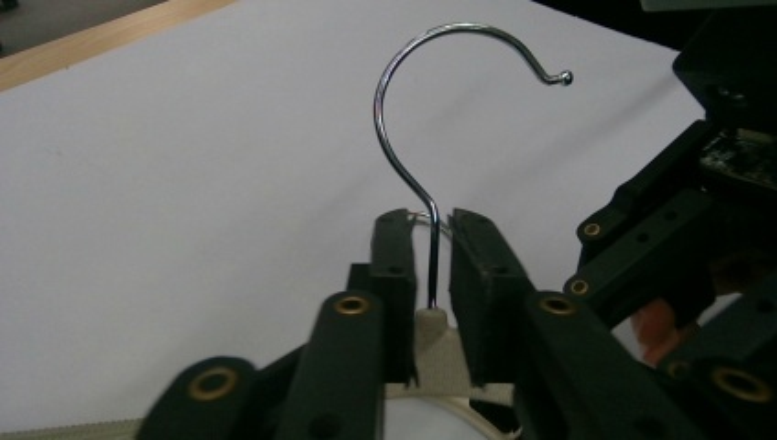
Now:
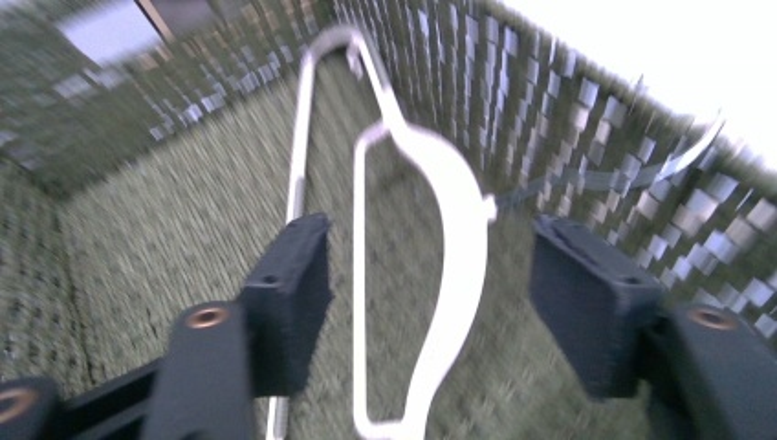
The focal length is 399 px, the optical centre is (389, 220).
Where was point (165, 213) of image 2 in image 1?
out of view
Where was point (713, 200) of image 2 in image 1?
out of view
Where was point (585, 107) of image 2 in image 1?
out of view
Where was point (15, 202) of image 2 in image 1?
out of view
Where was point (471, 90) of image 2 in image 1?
out of view
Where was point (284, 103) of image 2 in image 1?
out of view
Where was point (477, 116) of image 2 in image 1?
out of view
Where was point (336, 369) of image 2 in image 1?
out of view
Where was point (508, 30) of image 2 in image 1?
out of view
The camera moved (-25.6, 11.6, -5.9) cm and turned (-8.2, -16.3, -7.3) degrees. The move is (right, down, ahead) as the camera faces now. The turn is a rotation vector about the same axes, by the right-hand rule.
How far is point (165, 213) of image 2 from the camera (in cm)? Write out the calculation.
Same point in image 1: out of view, so can't triangulate
Estimated depth ≈ 27.1 cm
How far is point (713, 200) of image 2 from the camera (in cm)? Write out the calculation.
Same point in image 1: out of view, so can't triangulate
Estimated depth ≈ 12.7 cm
